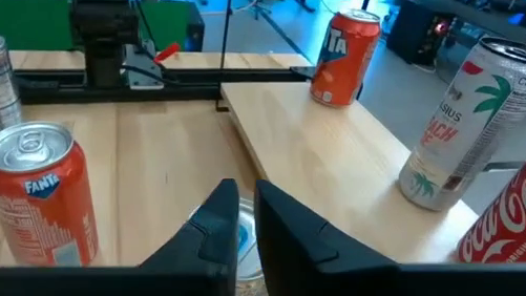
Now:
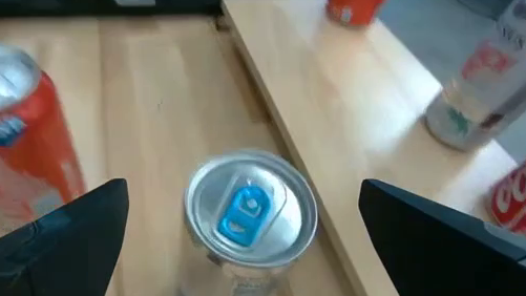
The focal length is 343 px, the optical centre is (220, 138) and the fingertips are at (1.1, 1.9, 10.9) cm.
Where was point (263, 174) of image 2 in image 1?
[246, 217]
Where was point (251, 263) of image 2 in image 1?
[242, 278]
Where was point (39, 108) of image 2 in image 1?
[71, 168]
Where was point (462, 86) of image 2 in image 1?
[423, 154]
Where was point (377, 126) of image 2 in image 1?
[356, 190]
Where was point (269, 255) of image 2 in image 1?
[248, 273]
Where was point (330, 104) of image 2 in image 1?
[314, 172]
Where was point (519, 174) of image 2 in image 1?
[476, 227]
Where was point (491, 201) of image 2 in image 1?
[459, 252]
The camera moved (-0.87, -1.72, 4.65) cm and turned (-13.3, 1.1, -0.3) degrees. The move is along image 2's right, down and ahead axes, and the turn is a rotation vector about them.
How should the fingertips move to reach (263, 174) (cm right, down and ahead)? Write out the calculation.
Same point in image 1: (246, 217)
Lens distortion: small
Without the rotation = (246, 217) rotated by (13.3, -1.1, 0.3) degrees = (239, 136)
Disparity in y = 136 - 174 = -38 px
Pixels from centre = 136 - 138 = -2 px
Depth = (focal length · move down - pixels from centre · move ahead) / disparity = (343 · (-1.72) - (-2) · 4.65) / (-38) = (-589.96 - (-9.3)) / (-38) = -580.66 / (-38) = 15.3 cm
Right of the camera = (x - centre x) · depth / focal length = (263 - 220) · 15.3 / 343 = 1.9 cm
Down from the camera = (y - centre y) · depth / focal length = (174 - 138) · 15.3 / 343 = 1.6 cm
Offset = (right, down, depth) - fingertips = (1.9, 1.6, 15.3) - (1.1, 1.9, 10.9) = (0.8, -0.3, 4.4) cm
Is that point where the fingertips would close? no
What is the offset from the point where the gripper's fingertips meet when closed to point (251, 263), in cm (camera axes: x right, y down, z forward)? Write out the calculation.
Same point in image 1: (242, 278)
Lens distortion: small
Without the rotation = (242, 278) rotated by (13.3, -1.1, 0.3) degrees = (234, 192)
Disparity in y = 192 - 263 = -71 px
Pixels from centre = 192 - 138 = 54 px
Depth = (focal length · move down - pixels from centre · move ahead) / disparity = (343 · (-1.72) - 54 · 4.65) / (-71) = (-589.96 - 251.1) / (-71) = -841.06 / (-71) = 11.8 cm
Right of the camera = (x - centre x) · depth / focal length = (251 - 220) · 11.8 / 343 = 1.1 cm
Down from the camera = (y - centre y) · depth / focal length = (263 - 138) · 11.8 / 343 = 4.3 cm
Offset = (right, down, depth) - fingertips = (1.1, 4.3, 11.8) - (1.1, 1.9, 10.9) = (0.0, 2.4, 0.9) cm
Is that point where the fingertips would close? no
